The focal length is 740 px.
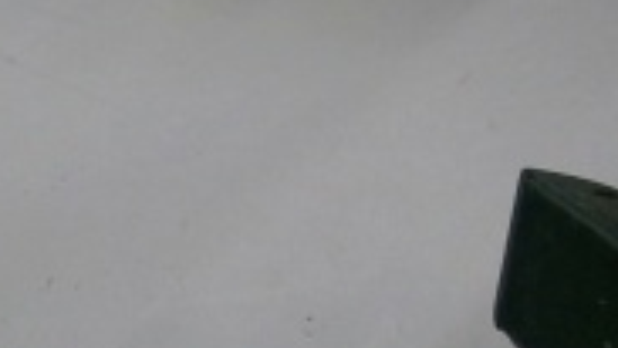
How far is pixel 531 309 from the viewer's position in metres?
0.10

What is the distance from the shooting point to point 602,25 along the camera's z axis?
22.8 centimetres

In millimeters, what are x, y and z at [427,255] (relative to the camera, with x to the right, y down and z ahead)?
(26, 19, 169)

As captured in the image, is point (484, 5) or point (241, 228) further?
point (484, 5)

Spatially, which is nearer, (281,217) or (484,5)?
(281,217)

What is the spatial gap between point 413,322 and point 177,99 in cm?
11.5

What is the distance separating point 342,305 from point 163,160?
0.252 feet

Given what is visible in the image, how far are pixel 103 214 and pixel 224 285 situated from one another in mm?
47

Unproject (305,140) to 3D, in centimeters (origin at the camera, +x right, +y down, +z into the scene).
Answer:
(-0.2, -0.9, 20.8)

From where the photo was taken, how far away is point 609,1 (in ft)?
0.78

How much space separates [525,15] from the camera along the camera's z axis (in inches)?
9.38

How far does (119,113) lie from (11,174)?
0.04 metres

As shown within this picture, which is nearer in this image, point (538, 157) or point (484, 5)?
point (538, 157)

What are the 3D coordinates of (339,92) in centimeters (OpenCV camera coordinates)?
(0.8, -2.3, 22.2)

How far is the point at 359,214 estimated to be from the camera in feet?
0.60

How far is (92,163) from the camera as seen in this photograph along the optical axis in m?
0.21

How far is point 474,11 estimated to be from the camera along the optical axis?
0.24m

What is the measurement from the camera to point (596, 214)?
96mm

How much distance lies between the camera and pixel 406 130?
0.672 ft

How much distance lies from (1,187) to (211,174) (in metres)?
0.07

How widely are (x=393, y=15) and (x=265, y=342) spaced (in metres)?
0.13
